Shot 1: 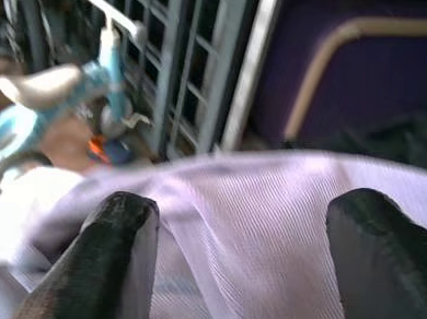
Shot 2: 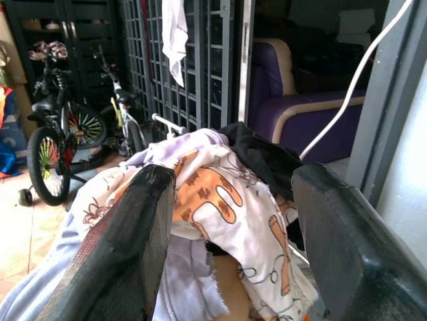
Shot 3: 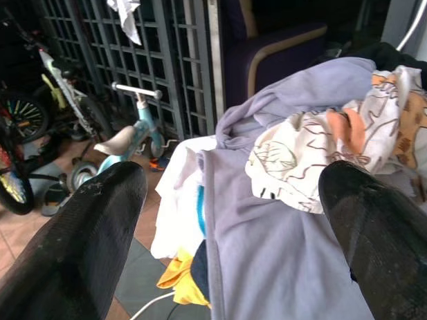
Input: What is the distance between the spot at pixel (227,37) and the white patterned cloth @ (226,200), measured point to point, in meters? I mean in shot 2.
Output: 1.00
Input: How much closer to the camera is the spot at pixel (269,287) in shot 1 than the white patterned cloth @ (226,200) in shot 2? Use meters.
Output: 0.14
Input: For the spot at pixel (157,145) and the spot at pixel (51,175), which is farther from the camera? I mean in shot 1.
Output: spot at pixel (157,145)
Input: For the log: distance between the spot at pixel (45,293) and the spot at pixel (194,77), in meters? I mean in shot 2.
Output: 1.25
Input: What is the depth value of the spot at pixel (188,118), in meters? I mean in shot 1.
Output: 1.21
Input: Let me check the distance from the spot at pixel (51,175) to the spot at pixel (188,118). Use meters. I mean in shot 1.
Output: 0.91
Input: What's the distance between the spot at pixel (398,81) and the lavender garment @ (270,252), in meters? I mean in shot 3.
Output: 0.21
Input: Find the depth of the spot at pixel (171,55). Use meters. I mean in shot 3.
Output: 1.20
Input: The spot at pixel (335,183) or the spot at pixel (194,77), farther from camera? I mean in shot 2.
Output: spot at pixel (194,77)
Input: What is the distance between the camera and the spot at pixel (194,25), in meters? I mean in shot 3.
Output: 1.11
